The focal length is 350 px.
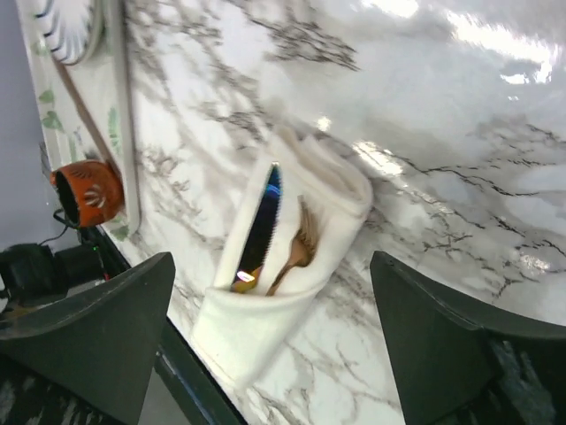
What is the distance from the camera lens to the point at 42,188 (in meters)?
0.744

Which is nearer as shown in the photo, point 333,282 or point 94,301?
point 94,301

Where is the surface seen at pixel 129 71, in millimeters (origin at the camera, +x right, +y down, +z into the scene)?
(-167, -153, 368)

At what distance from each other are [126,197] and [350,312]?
1.007 ft

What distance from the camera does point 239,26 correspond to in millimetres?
246

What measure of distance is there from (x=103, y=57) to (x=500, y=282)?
1.419 ft

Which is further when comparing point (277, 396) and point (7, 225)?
point (7, 225)

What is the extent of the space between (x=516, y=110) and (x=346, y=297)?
0.492ft

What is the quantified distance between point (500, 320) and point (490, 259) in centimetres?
10.9

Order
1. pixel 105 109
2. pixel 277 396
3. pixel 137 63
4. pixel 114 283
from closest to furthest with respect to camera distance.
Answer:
pixel 114 283
pixel 277 396
pixel 137 63
pixel 105 109

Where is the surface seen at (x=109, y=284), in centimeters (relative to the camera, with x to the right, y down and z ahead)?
(-5.5, 2.2, 10.7)

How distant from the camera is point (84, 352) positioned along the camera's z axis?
8.3 centimetres

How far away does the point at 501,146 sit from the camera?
0.155 meters

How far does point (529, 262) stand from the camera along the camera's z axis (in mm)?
159

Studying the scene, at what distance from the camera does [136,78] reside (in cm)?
36.2

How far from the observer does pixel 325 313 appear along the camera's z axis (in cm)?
25.9

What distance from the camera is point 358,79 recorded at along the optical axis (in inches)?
7.64

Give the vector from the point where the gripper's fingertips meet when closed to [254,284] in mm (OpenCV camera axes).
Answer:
(-19, 37, 132)

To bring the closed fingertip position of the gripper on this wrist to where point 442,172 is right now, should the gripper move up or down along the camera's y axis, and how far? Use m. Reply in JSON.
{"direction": "up", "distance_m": 0.041}

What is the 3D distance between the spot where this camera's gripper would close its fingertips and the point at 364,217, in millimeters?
68

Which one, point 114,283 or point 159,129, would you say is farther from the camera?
point 159,129

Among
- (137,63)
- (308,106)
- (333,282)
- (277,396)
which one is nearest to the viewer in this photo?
(308,106)

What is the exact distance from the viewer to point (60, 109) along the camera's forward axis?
1.752ft

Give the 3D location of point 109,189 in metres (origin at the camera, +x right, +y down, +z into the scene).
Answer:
(-0.216, -0.030, 0.423)

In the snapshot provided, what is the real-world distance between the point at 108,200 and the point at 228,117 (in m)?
0.234

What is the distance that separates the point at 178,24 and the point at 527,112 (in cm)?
27.0

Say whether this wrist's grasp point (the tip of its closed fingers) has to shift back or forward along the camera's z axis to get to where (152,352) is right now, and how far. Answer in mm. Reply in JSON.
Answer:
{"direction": "back", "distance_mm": 23}
